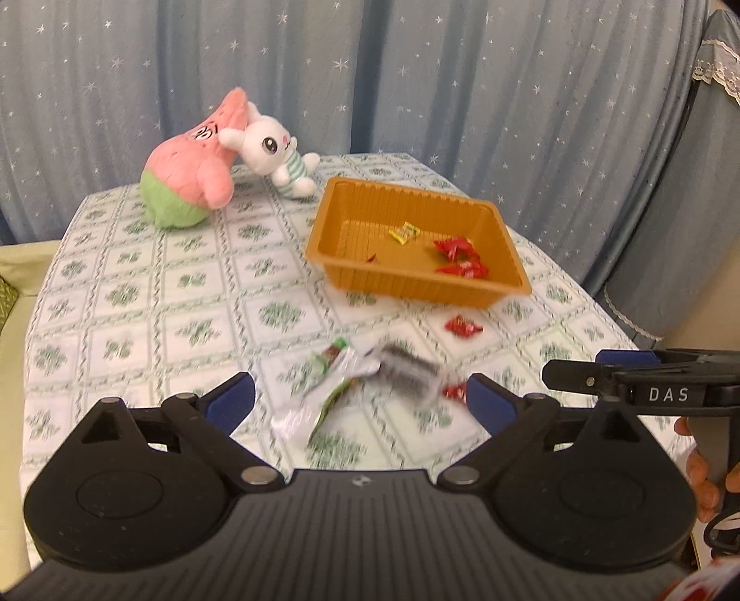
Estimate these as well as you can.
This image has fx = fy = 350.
For point (604, 124) and point (234, 83), which is farther from the camera? point (604, 124)
How far into the scene is point (297, 363), counting from the camera, in cm? 35.2 centimetres
Between point (234, 83) and point (486, 224), what's the distance, in cm? 64.8 centimetres
